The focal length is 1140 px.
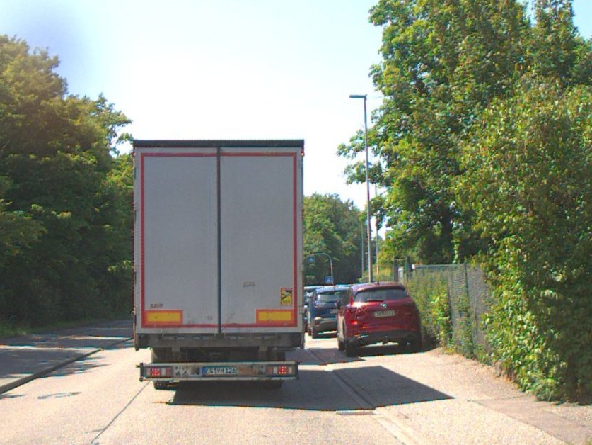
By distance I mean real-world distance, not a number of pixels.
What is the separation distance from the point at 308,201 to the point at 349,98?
1004 inches

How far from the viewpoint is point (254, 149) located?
16.7 m

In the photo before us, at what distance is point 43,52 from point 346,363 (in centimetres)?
4256

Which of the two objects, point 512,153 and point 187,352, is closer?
point 512,153

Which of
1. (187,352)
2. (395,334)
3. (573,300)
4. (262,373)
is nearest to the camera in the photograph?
(573,300)

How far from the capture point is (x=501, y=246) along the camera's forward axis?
17258mm

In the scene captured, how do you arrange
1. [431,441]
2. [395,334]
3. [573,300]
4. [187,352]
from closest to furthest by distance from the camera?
[431,441], [573,300], [187,352], [395,334]

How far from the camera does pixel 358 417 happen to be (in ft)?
49.8

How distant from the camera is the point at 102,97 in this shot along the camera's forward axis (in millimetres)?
69096

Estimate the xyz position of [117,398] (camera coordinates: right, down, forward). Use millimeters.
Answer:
(-2862, 2684, 18099)

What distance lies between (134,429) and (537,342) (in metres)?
5.60

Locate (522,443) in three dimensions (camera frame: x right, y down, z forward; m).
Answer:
(2.30, 2.14, 11.59)

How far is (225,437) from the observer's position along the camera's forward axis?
41.6 ft

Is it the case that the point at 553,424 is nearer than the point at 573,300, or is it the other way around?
the point at 553,424

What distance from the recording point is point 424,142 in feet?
58.9

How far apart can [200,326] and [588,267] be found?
547 cm

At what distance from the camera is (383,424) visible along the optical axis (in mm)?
14303

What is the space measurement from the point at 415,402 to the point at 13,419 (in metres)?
5.82

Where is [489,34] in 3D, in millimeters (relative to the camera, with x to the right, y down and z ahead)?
(3018, -2787, 18192)

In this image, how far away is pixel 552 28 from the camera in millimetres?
18236

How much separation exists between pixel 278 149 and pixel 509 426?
18.2 feet

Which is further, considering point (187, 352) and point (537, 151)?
point (187, 352)

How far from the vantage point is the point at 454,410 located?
1515cm
